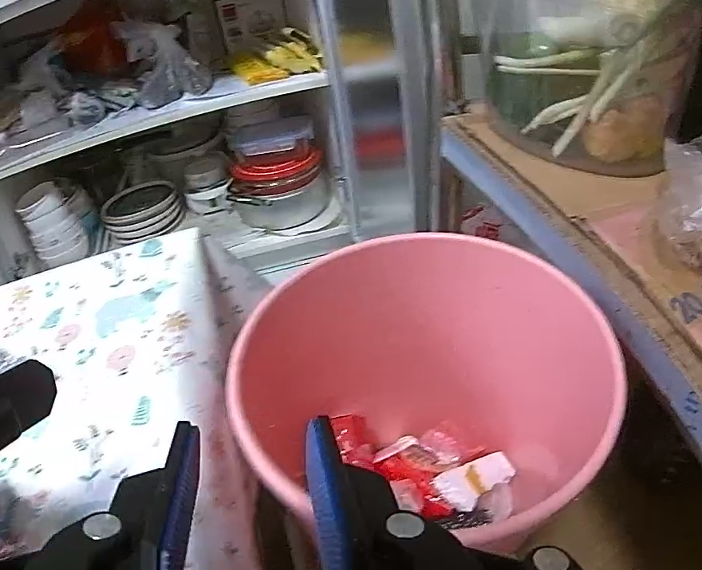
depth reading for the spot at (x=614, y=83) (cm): 30.3
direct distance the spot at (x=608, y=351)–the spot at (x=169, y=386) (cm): 25.4
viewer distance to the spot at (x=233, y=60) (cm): 107.6
